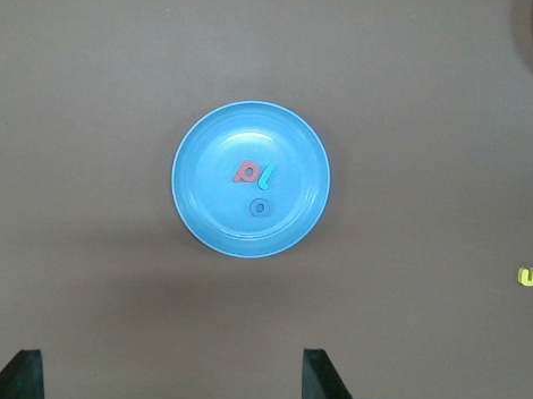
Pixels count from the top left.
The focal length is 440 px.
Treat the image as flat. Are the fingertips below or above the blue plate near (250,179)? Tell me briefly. In the image, the fingertips are below the blue plate near (250,179).
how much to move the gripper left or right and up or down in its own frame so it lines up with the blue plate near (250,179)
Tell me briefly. Go 0.071 m to the right and 0.044 m up.
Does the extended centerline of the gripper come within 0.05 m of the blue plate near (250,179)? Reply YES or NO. NO
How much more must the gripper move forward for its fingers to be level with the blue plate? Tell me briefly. The blue plate: 0.406 m.
